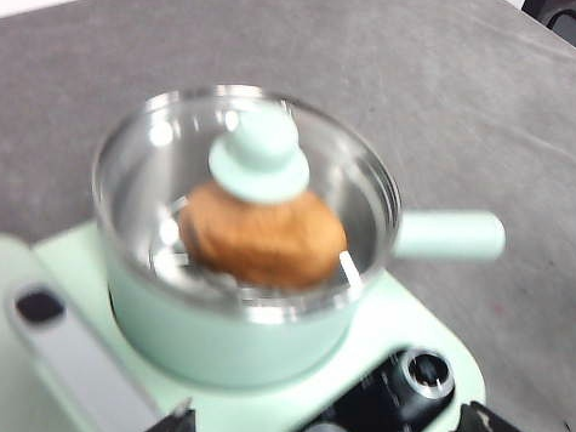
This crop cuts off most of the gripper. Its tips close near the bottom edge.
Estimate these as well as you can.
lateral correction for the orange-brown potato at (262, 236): left
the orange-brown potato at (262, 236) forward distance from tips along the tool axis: 17.2 cm
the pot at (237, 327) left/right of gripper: left
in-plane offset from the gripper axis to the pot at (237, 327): left: 4.3 cm / down: 3.3 cm
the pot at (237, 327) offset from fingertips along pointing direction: 12.5 cm
